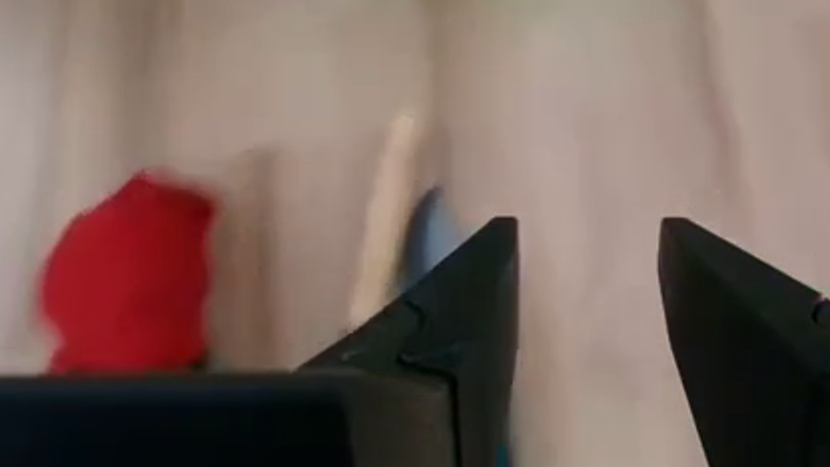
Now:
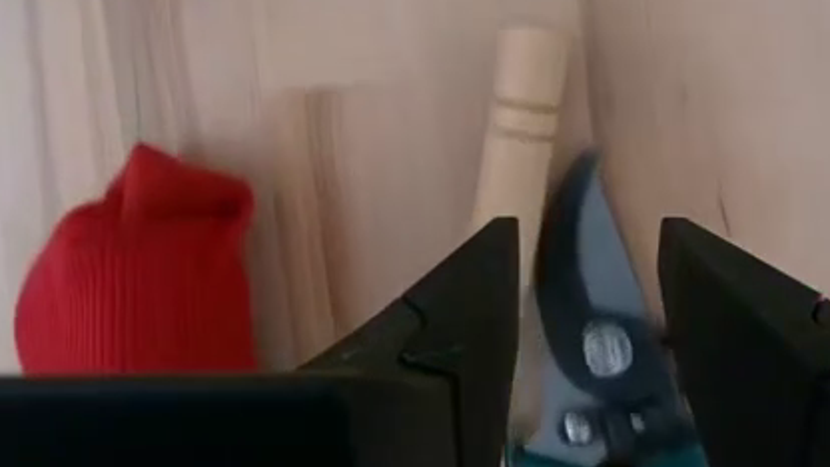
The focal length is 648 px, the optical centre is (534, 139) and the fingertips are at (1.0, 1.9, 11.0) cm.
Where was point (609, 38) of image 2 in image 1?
[453, 127]
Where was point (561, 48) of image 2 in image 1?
[422, 129]
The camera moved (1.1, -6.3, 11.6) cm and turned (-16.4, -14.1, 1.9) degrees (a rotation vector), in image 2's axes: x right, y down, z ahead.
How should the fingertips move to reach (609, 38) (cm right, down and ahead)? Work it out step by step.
Match in image 1: (453, 127)
Lens distortion: small
With the camera's turn undone = (453, 127) rotated by (16.4, 14.1, -1.9) degrees = (611, -66)
Disparity in y = -66 − 38 = -104 px
Pixels from centre = -66 − 139 = -205 px
Depth = (focal length × move down − pixels from centre × move ahead) / disparity = (648 × (-6.3) − (-205) × 11.6) / (-104) = (-4082.4 − (-2378)) / (-104) = -1704.4 / (-104) = 16.4 cm
Right of the camera = (x − centre x) × depth / focal length = (609 − 534) × 16.4 / 648 = 1.9 cm
Down from the camera = (y − centre y) × depth / focal length = (38 − 139) × 16.4 / 648 = -2.6 cm
Offset = (right, down, depth) − fingertips = (1.9, -2.6, 16.4) − (1.0, 1.9, 11.0) = (0.9, -4.5, 5.4) cm
Between the fingers? no
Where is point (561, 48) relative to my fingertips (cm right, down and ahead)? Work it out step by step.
Match in image 1: (422, 129)
Lens distortion: small
With the camera's turn undone = (422, 129) rotated by (16.4, 14.1, -1.9) degrees = (579, -61)
Disparity in y = -61 − 48 = -109 px
Pixels from centre = -61 − 139 = -200 px
Depth = (focal length × move down − pixels from centre × move ahead) / disparity = (648 × (-6.3) − (-200) × 11.6) / (-109) = (-4082.4 − (-2320)) / (-109) = -1762.4 / (-109) = 16.2 cm
Right of the camera = (x − centre x) × depth / focal length = (561 − 534) × 16.2 / 648 = 0.7 cm
Down from the camera = (y − centre y) × depth / focal length = (48 − 139) × 16.2 / 648 = -2.3 cm
Offset = (right, down, depth) − fingertips = (0.7, -2.3, 16.2) − (1.0, 1.9, 11.0) = (-0.3, -4.2, 5.2) cm
Between the fingers? no
